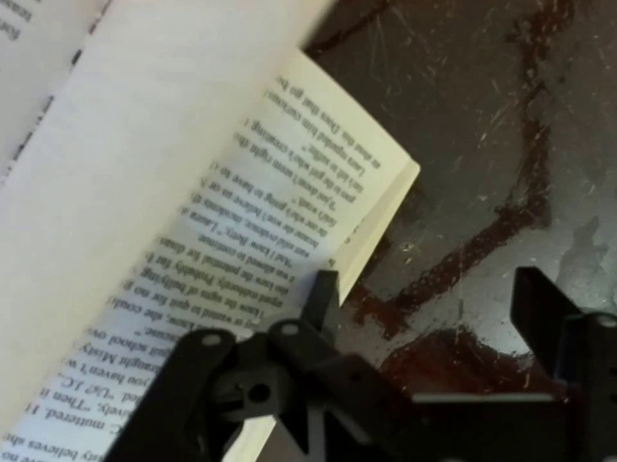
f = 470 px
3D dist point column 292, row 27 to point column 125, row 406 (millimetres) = 146
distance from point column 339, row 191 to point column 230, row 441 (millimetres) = 101
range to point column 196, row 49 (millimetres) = 149
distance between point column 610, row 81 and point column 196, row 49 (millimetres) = 203
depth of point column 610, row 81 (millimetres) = 227
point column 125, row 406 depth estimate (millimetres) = 173
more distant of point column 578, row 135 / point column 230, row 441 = point column 578, row 135
